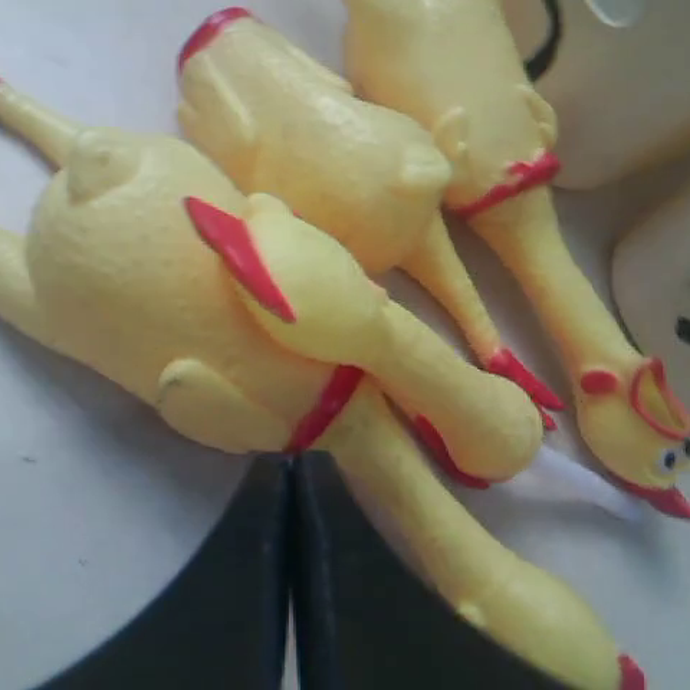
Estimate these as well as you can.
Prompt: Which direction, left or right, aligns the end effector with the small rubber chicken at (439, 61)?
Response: right

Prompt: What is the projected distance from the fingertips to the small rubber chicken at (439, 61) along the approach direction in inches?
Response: 9 in

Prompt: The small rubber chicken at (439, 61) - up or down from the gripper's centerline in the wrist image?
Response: up

